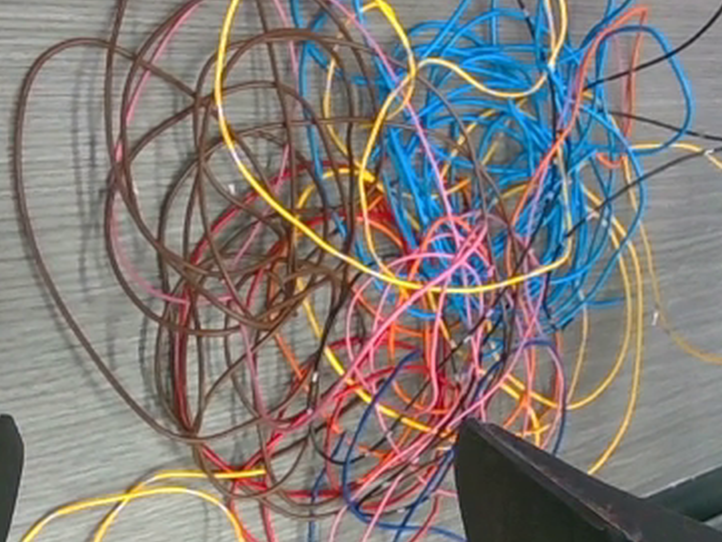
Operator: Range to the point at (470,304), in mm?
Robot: 316 mm.
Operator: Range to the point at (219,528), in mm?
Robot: 267 mm.
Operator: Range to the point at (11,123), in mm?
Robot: 217 mm.
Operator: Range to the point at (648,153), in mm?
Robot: 404 mm.
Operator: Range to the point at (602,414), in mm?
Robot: 399 mm.
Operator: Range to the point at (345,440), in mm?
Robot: 295 mm.
